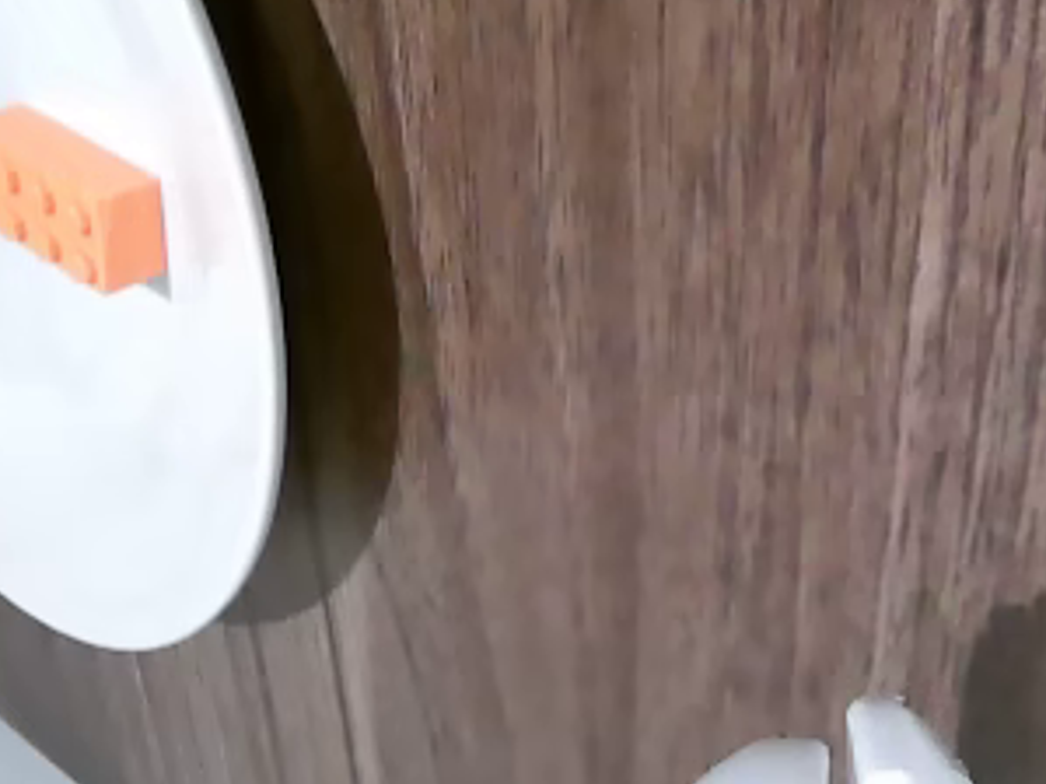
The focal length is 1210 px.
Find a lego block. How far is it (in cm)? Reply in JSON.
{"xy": [47, 190], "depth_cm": 18.9}
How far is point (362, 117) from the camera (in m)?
0.173
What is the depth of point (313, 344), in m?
0.200
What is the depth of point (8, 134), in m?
0.197
